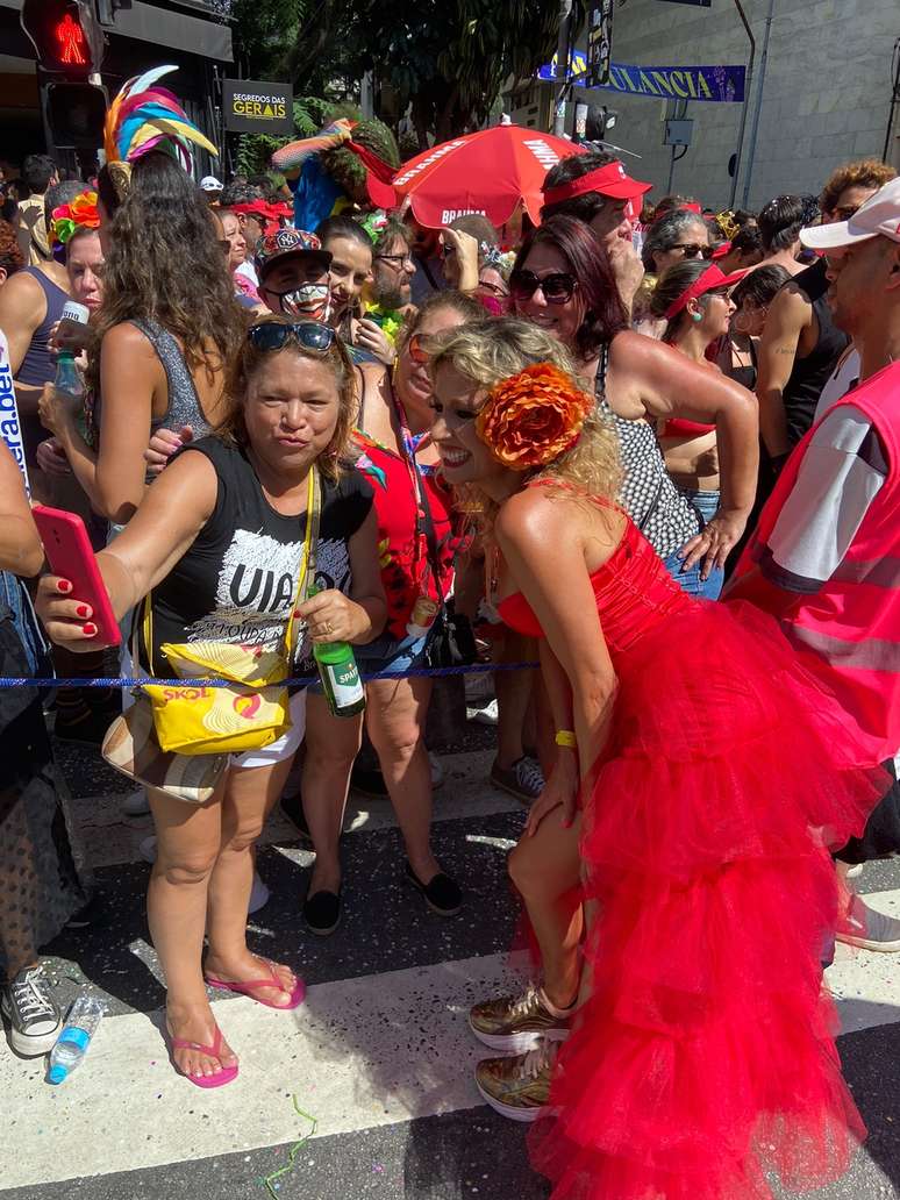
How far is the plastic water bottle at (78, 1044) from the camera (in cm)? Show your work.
Opposite edges: (94, 995), (53, 1085)
True span ≈ 27.5 cm
Span in pixels = √((94 − 53)² + (1085 − 995)²) = 99 px
Focal length ≈ 850 px
Distance = focal length × true span / span in pixels = 850 × 27.5 / 99 = 236.1 cm
